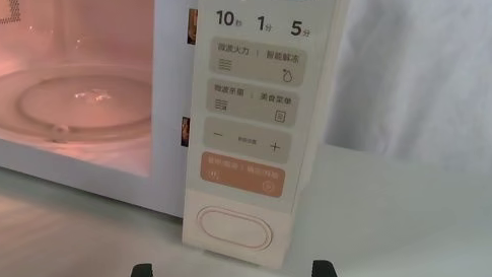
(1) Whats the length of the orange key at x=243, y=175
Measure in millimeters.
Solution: 58mm
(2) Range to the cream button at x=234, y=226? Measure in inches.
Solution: 11.5in
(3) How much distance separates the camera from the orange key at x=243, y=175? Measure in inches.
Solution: 10.7in
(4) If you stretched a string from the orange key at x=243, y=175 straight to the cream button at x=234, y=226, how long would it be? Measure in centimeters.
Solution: 4.5cm
